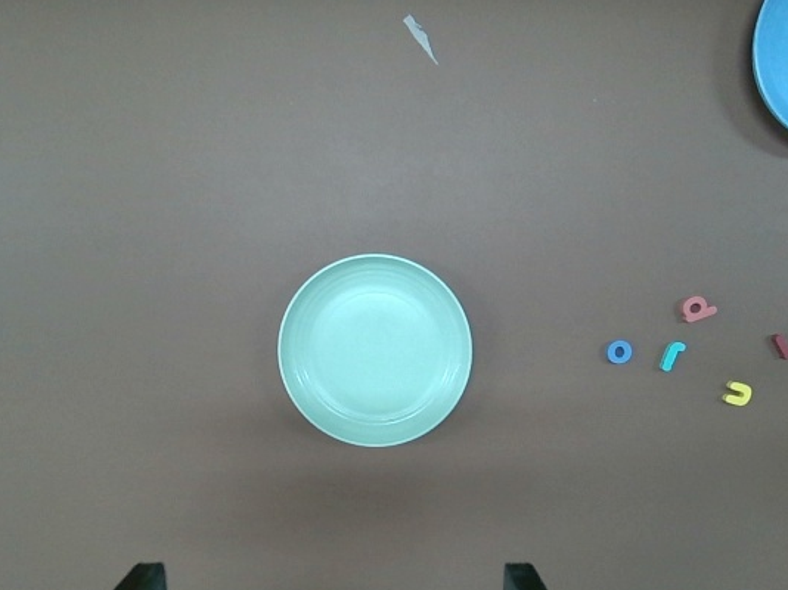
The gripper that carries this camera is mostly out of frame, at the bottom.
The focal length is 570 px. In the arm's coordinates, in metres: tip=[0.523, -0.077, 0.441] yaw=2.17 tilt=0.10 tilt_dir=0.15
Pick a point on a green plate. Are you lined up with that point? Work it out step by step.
Green plate: at (374, 344)
Where the gripper would land: (381, 343)
Gap right in the picture ≈ -0.008 m
Gap up in the picture ≈ -0.001 m
Picture right, in the arm's axes = (cos(yaw), sin(yaw)) = (cos(2.17), sin(2.17)) = (-0.564, 0.826)
Picture up, in the arm's axes = (-sin(yaw), cos(yaw)) = (-0.826, -0.564)
Move = gap right × picture right + gap up × picture up = -0.008 × (-0.564, 0.826) + (-0.001) × (-0.826, -0.564) = (0.005, -0.006) m
New position = tip + move = (0.523, -0.077) + (0.005, -0.006) = (0.528, -0.083) m
Length of the move = √(0.005² + (-0.006)²) = 0.008 m
Lined up (within 0.02 m)? 0.008 < 0.02, so yes
